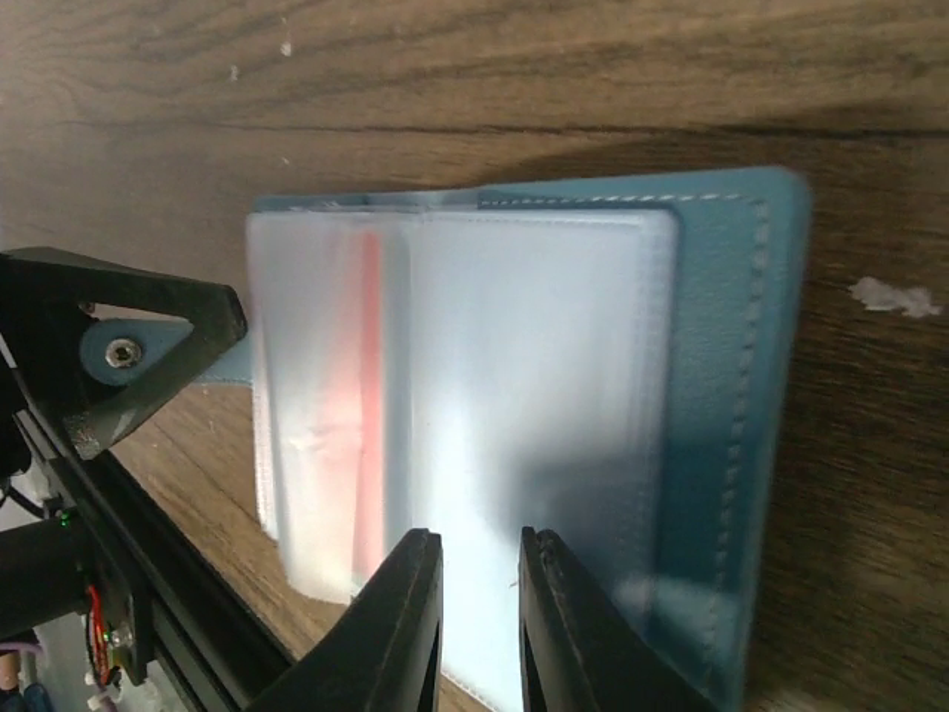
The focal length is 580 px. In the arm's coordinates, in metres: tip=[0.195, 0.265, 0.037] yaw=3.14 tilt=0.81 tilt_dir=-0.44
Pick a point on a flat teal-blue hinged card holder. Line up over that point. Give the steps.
Flat teal-blue hinged card holder: pixel (730, 401)
Where the gripper would land: (532, 539)
Offset right in the picture ≈ 0.032 m
Offset up in the picture ≈ 0.030 m
Picture right, in the arm's axes = (cos(yaw), sin(yaw)) = (cos(3.14), sin(3.14)) = (-1.000, 0.002)
Picture up, in the arm's axes = (-sin(yaw), cos(yaw)) = (-0.002, -1.000)
Move = offset right * picture right + offset up * picture up = 0.032 * (-1.000, 0.002) + 0.030 * (-0.002, -1.000) = (-0.032, -0.030) m
Goal = tip + move = (0.195, 0.265) + (-0.032, -0.030) = (0.163, 0.235) m
Distance to move = sqrt((-0.032)^2 + (-0.030)^2) = 0.044 m
Lined up to begin with (within 0.02 m)? 0.044 >= 0.02, so no
